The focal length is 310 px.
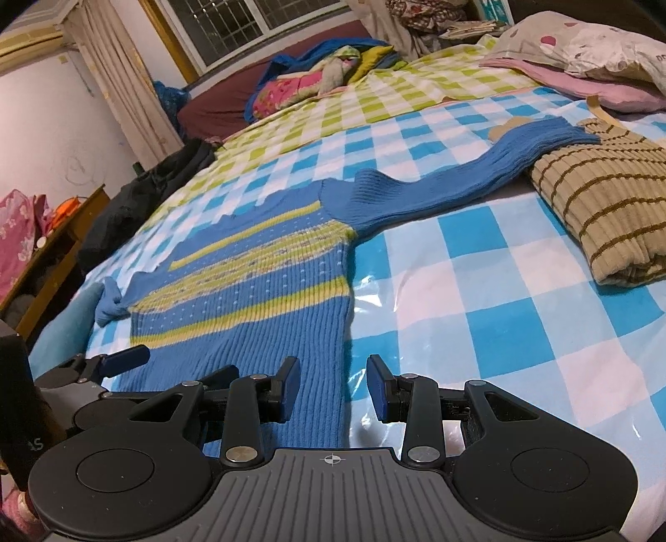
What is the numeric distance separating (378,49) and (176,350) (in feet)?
6.29

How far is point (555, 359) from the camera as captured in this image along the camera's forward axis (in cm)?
16.4

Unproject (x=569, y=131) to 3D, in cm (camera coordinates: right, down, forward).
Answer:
(25.7, -17.1, 23.3)

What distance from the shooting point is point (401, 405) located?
91 millimetres

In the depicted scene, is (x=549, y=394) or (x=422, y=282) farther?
(x=422, y=282)

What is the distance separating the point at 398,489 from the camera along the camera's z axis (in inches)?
1.83

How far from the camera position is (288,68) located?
63.74 inches

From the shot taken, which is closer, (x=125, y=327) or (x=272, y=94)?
(x=125, y=327)

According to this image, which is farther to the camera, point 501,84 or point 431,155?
point 501,84

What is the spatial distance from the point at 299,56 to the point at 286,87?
355 millimetres

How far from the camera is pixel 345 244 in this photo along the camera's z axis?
0.30m

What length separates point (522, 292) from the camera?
20.9cm

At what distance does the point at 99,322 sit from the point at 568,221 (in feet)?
2.30

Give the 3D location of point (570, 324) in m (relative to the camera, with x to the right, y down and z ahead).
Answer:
(0.168, 0.025, 0.173)

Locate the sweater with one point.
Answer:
[258,292]

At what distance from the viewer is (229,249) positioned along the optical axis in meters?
0.42

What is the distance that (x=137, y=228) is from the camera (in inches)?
34.52

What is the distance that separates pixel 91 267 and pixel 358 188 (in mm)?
1062

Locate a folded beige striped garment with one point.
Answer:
(604,200)
